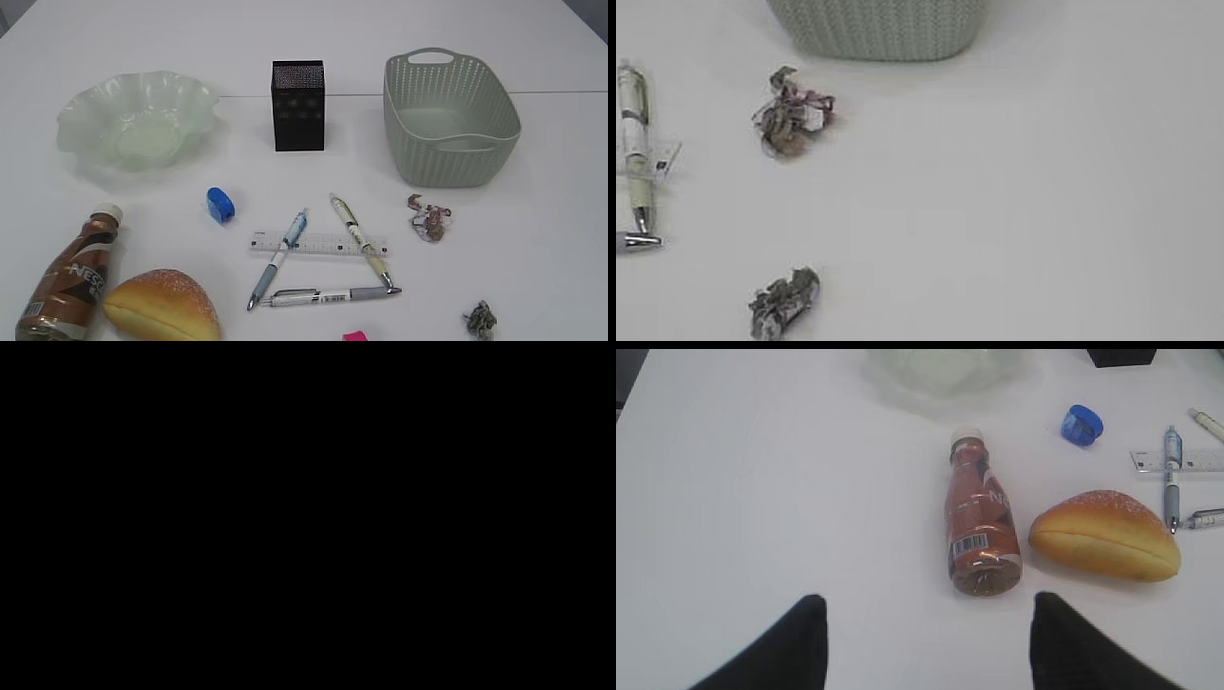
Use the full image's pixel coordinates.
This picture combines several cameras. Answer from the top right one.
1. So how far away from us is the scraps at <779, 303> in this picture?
Roughly 38.8 centimeters from the viewpoint.
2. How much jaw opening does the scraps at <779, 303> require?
It measures about 2.4 centimeters.
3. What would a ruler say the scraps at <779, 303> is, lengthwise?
Somewhere around 4.6 centimeters.
